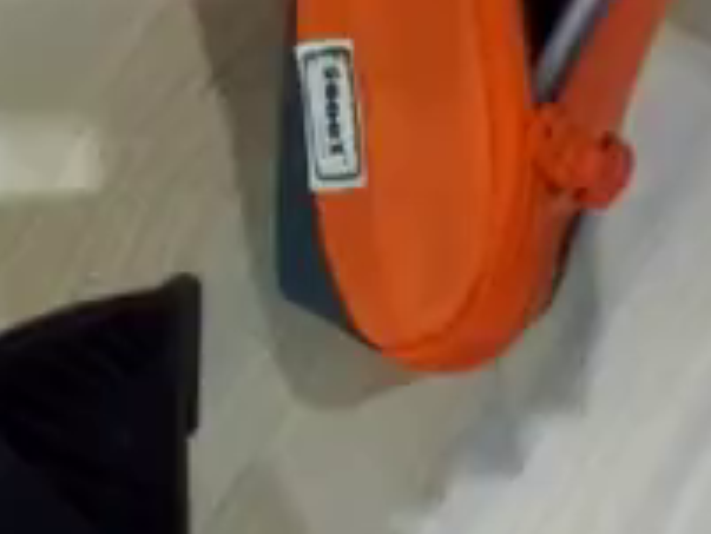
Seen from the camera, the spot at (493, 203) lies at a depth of 0.29 m.
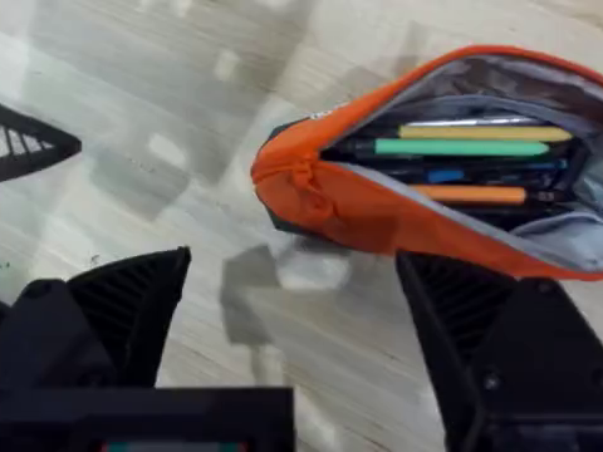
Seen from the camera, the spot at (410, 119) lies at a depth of 0.30 m.
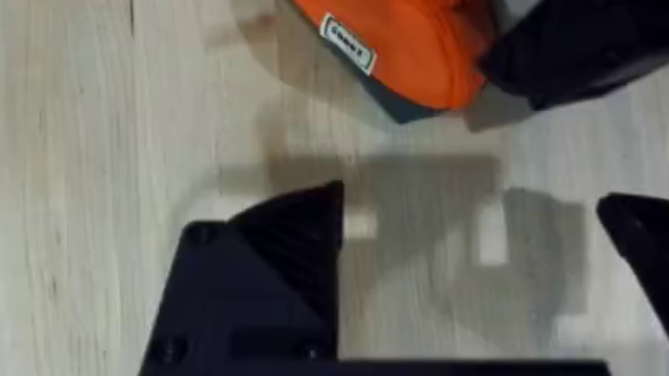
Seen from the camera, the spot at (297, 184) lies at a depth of 0.35 m.
